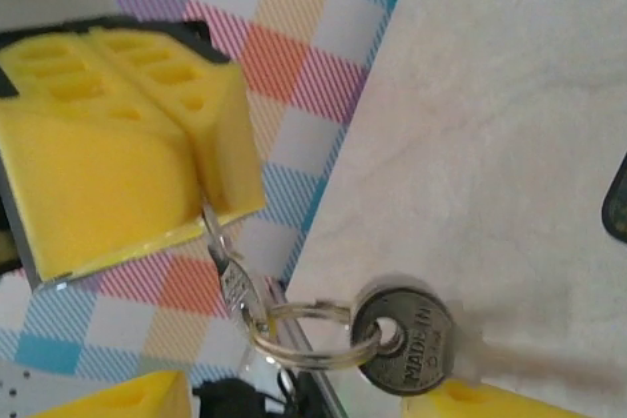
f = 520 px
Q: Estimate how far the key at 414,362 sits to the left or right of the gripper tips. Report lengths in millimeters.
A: Right: 19 millimeters.
